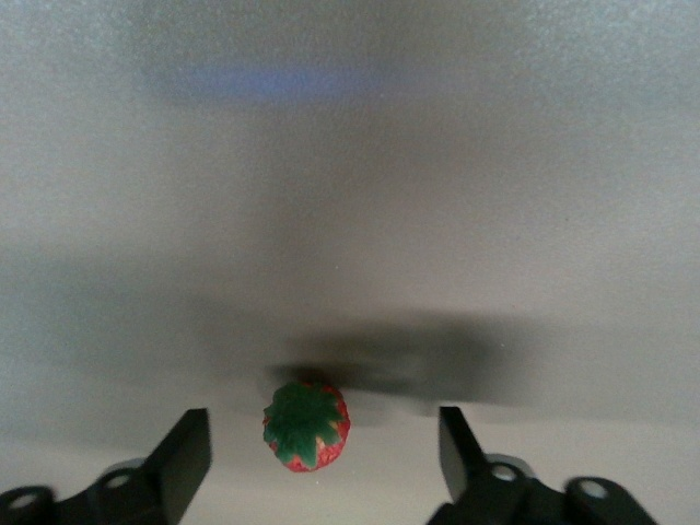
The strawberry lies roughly 0.019m from the fingertips.
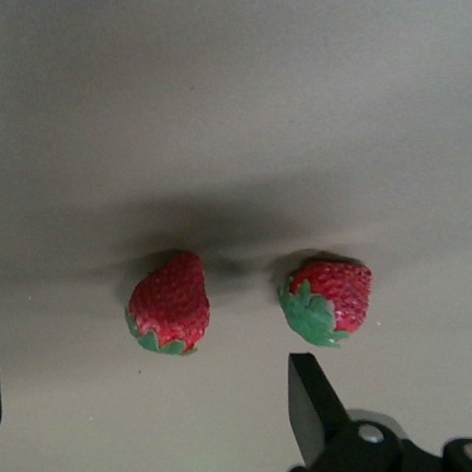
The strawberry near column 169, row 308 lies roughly 0.021m from the fingertips.
